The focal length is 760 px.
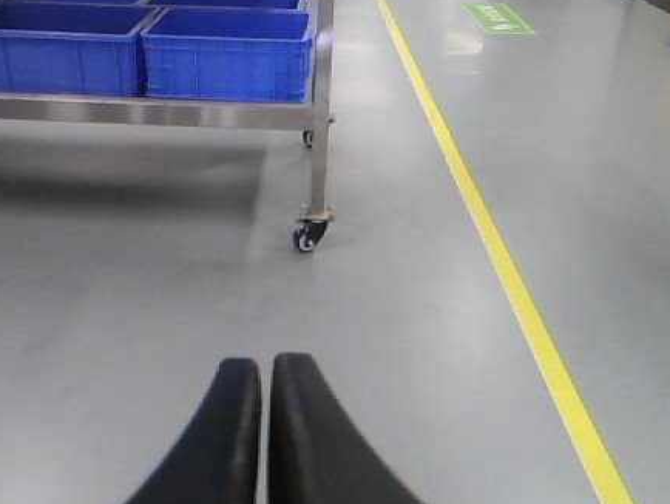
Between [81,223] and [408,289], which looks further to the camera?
[81,223]

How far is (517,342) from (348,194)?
2.548 ft

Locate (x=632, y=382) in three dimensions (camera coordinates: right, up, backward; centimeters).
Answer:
(60.1, -26.4, -164.3)

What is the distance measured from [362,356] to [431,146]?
122.1 centimetres

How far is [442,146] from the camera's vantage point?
2685 millimetres

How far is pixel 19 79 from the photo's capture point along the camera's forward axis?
6.072 feet

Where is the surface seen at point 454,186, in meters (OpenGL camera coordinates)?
(0.367, 0.204, -2.397)

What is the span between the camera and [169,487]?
0.263ft

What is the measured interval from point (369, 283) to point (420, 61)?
1917 mm

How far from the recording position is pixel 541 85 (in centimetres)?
329.0

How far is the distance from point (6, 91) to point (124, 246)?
1.609ft

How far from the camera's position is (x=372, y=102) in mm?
3016

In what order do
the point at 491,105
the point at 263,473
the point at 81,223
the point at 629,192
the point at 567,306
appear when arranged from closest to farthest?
the point at 263,473 → the point at 567,306 → the point at 81,223 → the point at 629,192 → the point at 491,105

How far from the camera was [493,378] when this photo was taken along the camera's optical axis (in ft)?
5.310

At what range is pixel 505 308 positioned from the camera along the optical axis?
1.839 metres

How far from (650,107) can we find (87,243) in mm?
2267

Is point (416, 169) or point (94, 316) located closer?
point (94, 316)

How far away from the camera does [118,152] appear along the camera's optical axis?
251.3cm

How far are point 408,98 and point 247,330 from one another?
1815mm

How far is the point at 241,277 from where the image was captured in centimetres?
188.2

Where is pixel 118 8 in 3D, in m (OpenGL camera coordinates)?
(-0.602, 0.678, -2.067)

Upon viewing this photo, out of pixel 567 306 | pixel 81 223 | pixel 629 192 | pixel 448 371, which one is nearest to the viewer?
pixel 448 371
